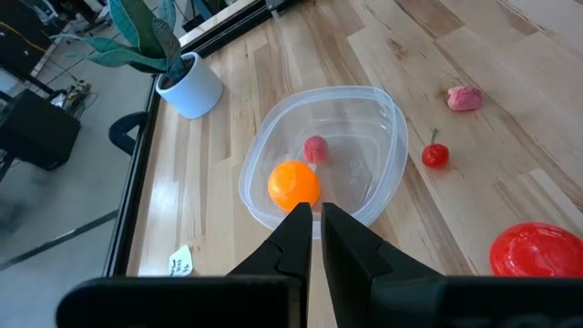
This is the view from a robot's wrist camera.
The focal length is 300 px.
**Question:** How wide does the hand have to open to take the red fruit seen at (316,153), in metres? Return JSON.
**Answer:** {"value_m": 0.028}

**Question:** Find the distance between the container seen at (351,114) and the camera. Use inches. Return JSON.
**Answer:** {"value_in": 14.3}

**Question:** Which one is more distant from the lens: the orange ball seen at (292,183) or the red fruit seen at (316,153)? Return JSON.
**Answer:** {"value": "red fruit"}

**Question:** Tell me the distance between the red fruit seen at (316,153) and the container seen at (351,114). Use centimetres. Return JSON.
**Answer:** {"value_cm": 6.9}

